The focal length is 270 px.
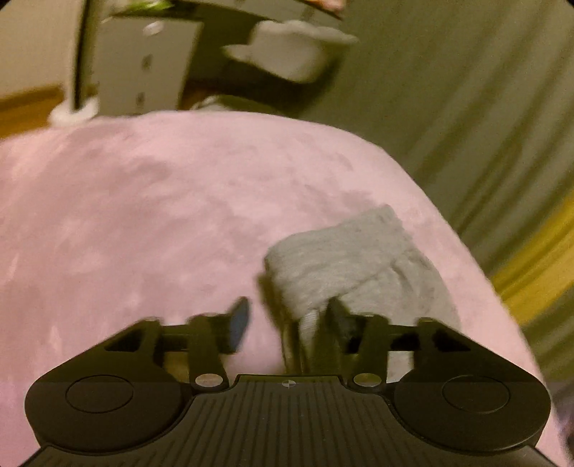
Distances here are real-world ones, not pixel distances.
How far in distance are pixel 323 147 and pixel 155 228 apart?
0.295 metres

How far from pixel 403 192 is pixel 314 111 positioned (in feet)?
3.679

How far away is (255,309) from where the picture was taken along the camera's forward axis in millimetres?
186

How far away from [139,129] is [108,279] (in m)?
0.184

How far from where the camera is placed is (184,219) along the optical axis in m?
0.205

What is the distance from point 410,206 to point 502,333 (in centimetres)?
28.6

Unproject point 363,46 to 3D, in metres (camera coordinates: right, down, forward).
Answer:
(0.383, -0.951, 1.057)

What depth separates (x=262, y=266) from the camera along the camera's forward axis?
0.693 ft

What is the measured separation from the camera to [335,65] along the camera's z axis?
3.959 feet

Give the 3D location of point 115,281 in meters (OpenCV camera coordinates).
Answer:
(-0.112, 0.030, 0.148)

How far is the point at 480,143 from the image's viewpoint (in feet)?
2.718

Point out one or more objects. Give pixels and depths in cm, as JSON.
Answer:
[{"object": "pale bin", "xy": [287, 50], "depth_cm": 92.7}, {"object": "pink plush blanket", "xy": [144, 216], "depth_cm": 18.9}, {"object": "white cabinet", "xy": [140, 65], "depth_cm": 80.6}]

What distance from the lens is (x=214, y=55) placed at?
101.2 cm

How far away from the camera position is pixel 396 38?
36.39 inches

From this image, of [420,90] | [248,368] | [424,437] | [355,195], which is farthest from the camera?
[420,90]

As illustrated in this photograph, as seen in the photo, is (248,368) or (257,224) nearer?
(248,368)

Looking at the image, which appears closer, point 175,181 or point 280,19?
point 175,181

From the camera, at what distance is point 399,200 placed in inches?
16.13
